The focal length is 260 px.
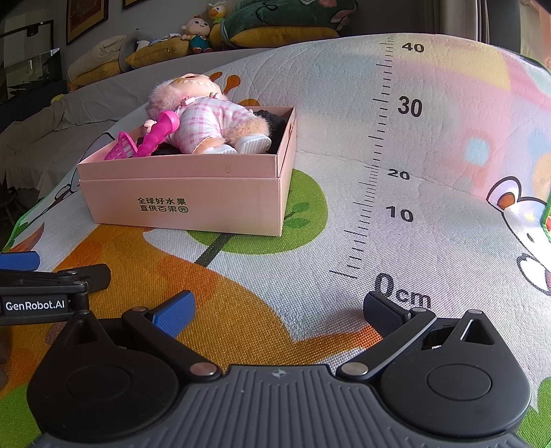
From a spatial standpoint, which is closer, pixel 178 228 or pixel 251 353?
pixel 251 353

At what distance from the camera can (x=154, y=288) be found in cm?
16.3

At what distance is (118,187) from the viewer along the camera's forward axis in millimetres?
191

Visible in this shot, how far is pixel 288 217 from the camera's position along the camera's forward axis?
0.755 feet

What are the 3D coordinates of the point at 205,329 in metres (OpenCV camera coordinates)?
(-0.043, 0.056, 0.140)

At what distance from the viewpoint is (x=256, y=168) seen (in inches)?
6.81

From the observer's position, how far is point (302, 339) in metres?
0.136

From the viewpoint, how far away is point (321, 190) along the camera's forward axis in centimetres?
26.9

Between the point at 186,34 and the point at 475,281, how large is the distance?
54.41 inches

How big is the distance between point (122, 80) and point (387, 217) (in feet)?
5.034

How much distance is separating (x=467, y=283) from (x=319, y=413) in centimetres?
18.7

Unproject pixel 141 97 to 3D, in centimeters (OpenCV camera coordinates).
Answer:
(-72.0, -71.4, 106.2)

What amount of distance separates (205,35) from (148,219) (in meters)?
1.200

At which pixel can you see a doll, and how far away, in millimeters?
[206, 120], 198 millimeters

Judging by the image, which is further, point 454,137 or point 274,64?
point 274,64

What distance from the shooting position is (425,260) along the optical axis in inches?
7.25

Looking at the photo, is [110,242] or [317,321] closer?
[317,321]

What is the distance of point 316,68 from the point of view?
0.292 m
